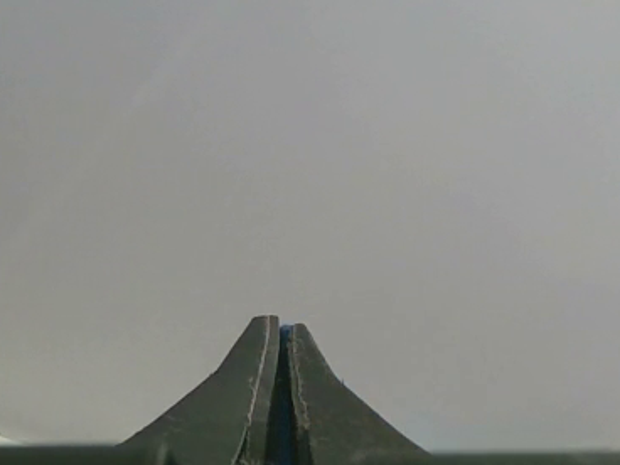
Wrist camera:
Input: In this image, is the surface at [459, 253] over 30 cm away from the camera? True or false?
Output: True
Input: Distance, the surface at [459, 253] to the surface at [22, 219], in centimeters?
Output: ~41.4 cm
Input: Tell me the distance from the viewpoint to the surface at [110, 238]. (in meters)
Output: ~0.593 m
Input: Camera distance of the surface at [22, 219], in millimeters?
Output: ~567 mm
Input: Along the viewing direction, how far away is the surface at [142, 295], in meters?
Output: ~0.642 m
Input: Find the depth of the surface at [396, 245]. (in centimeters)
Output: ~64.8 cm
